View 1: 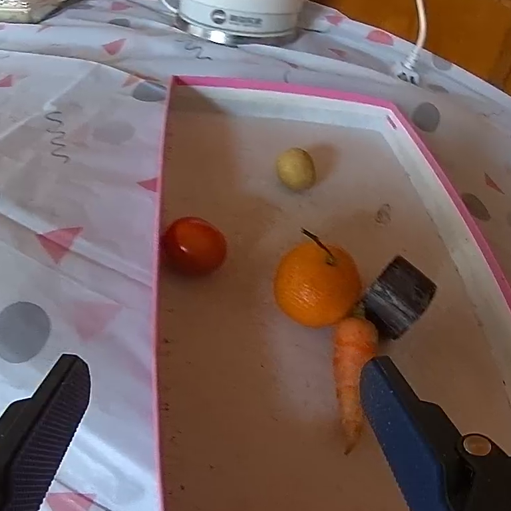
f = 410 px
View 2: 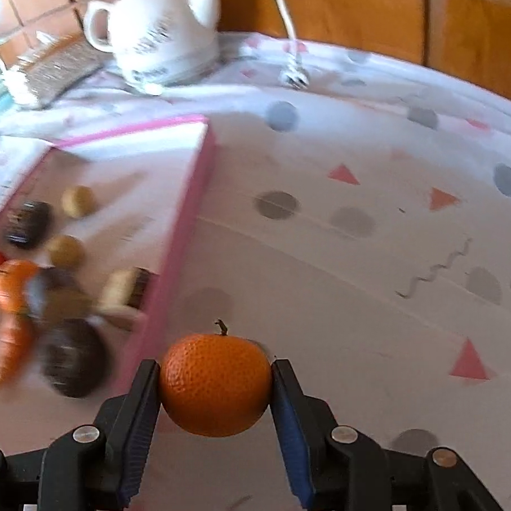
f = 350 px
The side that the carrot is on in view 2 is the left.
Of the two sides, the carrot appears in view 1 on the right.
